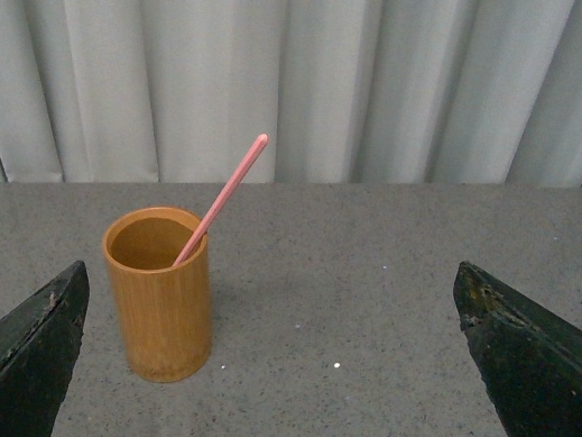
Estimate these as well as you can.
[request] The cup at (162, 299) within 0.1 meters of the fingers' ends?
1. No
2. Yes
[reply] 1
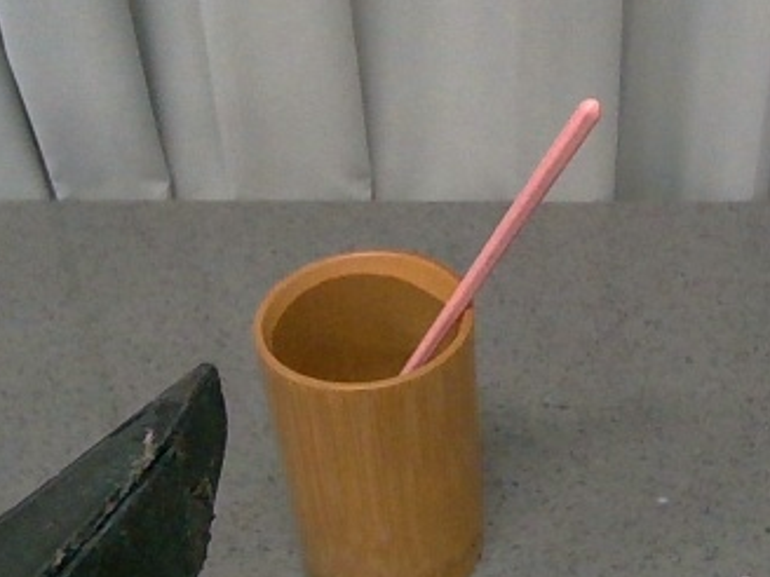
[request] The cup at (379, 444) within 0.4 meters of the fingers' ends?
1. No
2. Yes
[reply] 2
